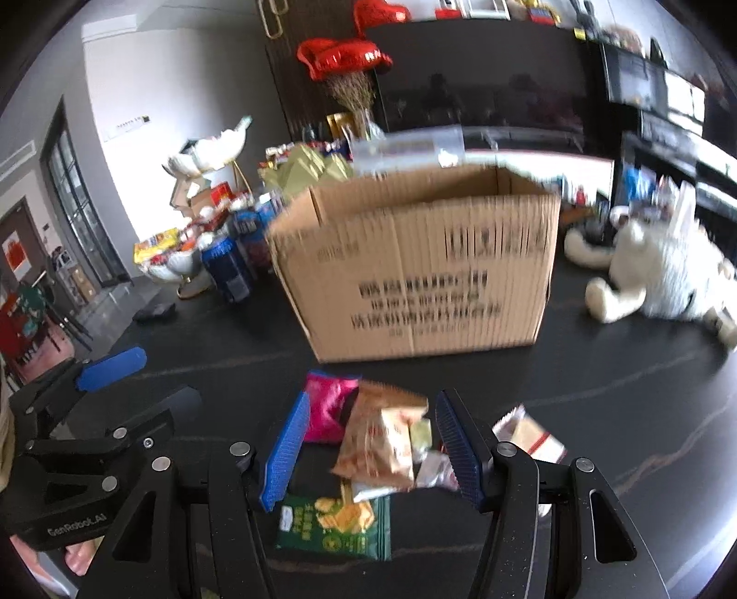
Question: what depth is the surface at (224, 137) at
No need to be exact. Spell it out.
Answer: Forty-one centimetres

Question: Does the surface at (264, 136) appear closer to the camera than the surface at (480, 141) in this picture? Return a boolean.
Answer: False

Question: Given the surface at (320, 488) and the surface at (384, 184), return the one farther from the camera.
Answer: The surface at (384, 184)

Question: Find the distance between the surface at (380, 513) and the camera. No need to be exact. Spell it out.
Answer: Eighteen centimetres

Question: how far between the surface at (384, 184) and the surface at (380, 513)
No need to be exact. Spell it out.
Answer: Thirty-three centimetres

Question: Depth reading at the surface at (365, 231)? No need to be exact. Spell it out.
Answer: Nineteen centimetres

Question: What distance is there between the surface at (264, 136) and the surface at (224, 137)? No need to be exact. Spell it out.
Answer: Three hundred eight centimetres

